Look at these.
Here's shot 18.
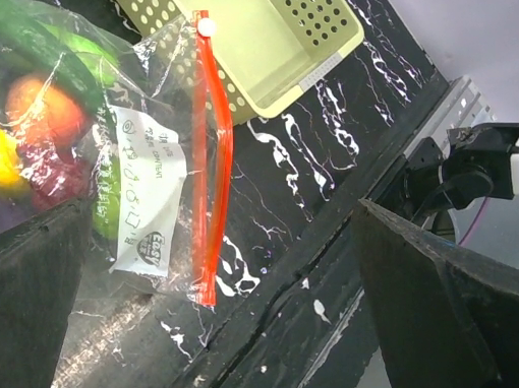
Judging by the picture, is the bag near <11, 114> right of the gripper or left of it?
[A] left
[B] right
[A] left
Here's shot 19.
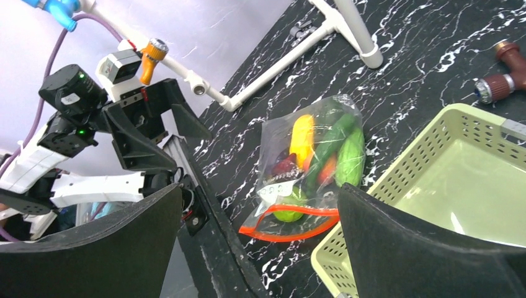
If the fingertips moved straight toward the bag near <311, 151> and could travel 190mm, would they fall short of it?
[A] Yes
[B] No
[A] Yes
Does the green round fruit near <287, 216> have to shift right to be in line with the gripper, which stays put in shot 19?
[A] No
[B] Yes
[A] No
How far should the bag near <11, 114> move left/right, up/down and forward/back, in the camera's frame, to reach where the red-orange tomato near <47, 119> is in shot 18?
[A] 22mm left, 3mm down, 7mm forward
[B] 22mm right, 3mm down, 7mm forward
[B] 22mm right, 3mm down, 7mm forward
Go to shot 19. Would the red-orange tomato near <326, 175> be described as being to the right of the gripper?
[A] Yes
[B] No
[A] Yes
